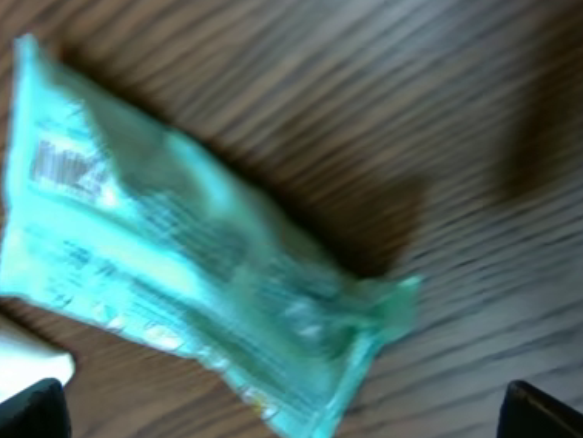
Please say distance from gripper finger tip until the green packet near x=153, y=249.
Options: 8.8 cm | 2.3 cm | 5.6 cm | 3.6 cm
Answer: 5.6 cm
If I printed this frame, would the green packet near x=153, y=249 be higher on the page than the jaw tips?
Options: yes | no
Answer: yes
